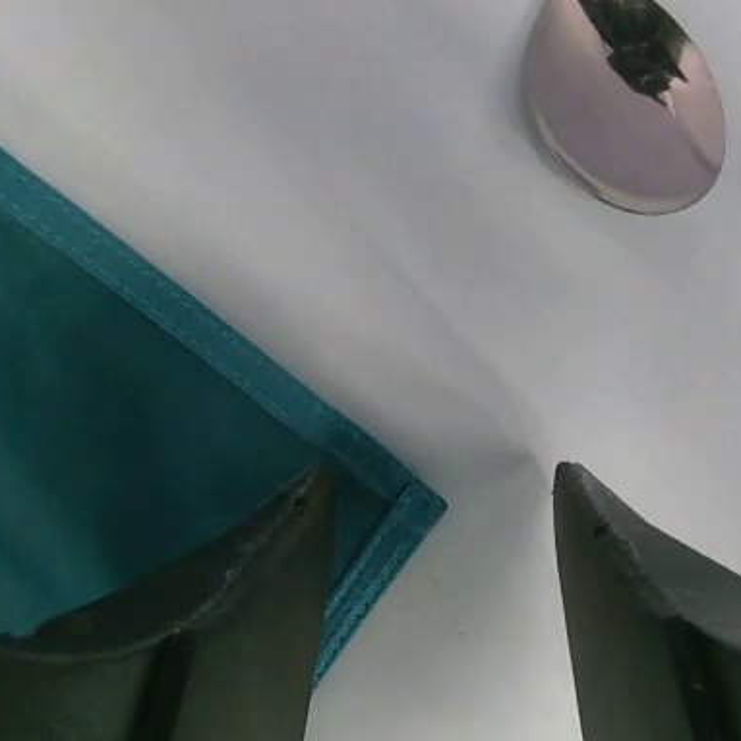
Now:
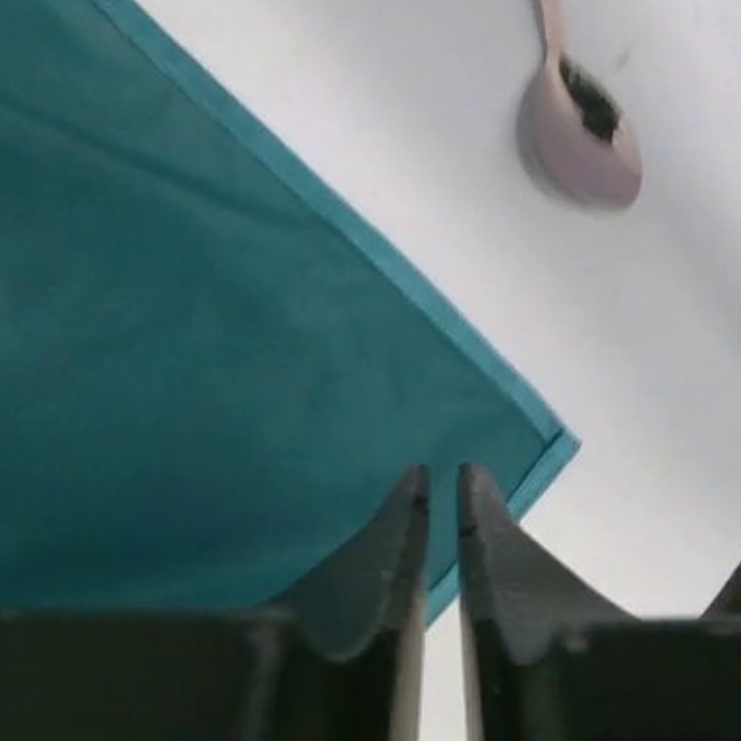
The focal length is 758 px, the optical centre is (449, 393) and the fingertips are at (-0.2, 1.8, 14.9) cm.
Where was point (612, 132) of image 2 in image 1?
[667, 82]
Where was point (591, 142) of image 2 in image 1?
[628, 101]
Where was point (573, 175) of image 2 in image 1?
[596, 160]
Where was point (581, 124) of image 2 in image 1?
[611, 71]
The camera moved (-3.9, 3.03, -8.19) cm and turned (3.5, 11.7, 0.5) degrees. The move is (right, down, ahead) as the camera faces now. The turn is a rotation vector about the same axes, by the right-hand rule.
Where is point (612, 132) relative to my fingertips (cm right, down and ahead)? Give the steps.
Match in image 1: (667, 82)
Lens distortion: small
With the camera's turn undone = (667, 82) rotated by (-3.5, -11.7, -0.5) degrees = (501, 144)
Disparity in x = 501 - 612 = -111 px
Pixels from centre = 501 - 449 = 52 px
Depth = (focal length * move right - pixels from centre * move ahead) / disparity = (758 * (-3.9) - 52 * (-8.19)) / (-111) = (-2956.2 - (-425.88)) / (-111) = -2530.32 / (-111) = 22.8 cm
Right of the camera = (x - centre x) * depth / focal length = (612 - 449) * 22.8 / 758 = 4.9 cm
Down from the camera = (y - centre y) * depth / focal length = (132 - 393) * 22.8 / 758 = -7.9 cm
Offset = (right, down, depth) - fingertips = (4.9, -7.9, 22.8) - (-0.2, 1.8, 14.9) = (5.1, -9.7, 7.9) cm
Is that point where the fingertips would close? no
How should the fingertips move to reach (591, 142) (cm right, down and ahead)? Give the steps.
Match in image 1: (628, 101)
Lens distortion: small
With the camera's turn undone = (628, 101) rotated by (-3.5, -11.7, -0.5) degrees = (466, 159)
Disparity in x = 466 - 591 = -125 px
Pixels from centre = 466 - 449 = 17 px
Depth = (focal length * move right - pixels from centre * move ahead) / disparity = (758 * (-3.9) - 17 * (-8.19)) / (-125) = (-2956.2 - (-139.23)) / (-125) = -2816.97 / (-125) = 22.5 cm
Right of the camera = (x - centre x) * depth / focal length = (591 - 449) * 22.5 / 758 = 4.2 cm
Down from the camera = (y - centre y) * depth / focal length = (142 - 393) * 22.5 / 758 = -7.5 cm
Offset = (right, down, depth) - fingertips = (4.2, -7.5, 22.5) - (-0.2, 1.8, 14.9) = (4.4, -9.3, 7.6) cm
Is that point where the fingertips would close? no
